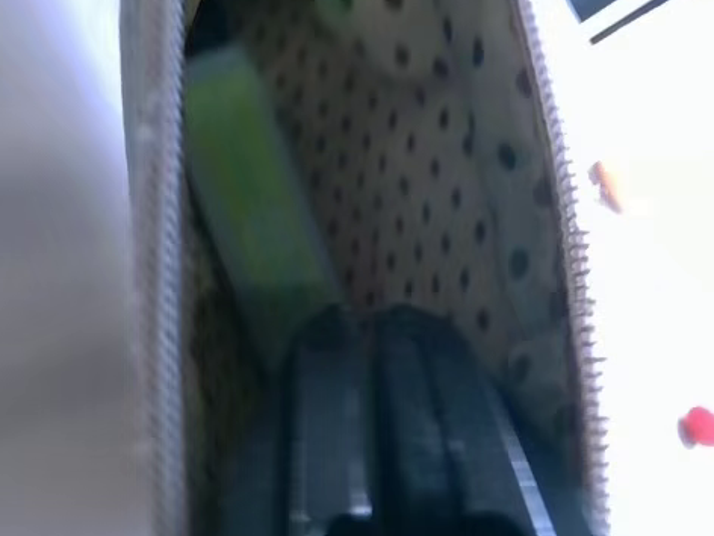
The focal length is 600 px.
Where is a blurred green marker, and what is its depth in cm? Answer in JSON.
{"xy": [253, 208], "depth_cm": 11.0}
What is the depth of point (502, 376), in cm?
7.7
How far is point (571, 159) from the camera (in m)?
0.068
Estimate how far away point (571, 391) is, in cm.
6.8
